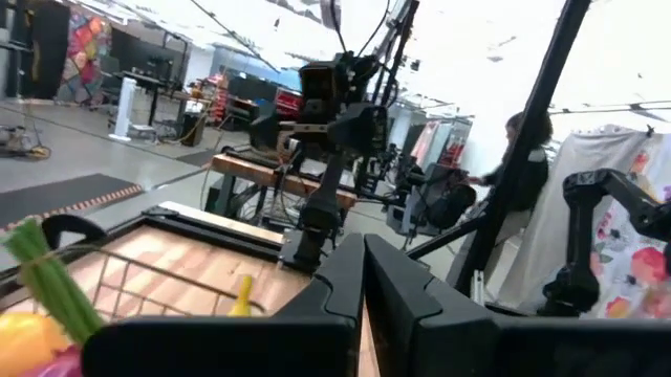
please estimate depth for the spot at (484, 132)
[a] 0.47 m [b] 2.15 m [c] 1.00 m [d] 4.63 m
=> [d] 4.63 m
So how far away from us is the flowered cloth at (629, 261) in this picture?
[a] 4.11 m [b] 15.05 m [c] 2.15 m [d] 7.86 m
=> [c] 2.15 m
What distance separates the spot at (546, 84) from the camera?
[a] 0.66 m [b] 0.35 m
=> [a] 0.66 m
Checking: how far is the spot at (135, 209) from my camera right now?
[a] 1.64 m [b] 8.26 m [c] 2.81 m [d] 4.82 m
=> [c] 2.81 m
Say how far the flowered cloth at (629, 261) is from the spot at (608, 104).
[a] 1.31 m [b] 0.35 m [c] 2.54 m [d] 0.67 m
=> [c] 2.54 m
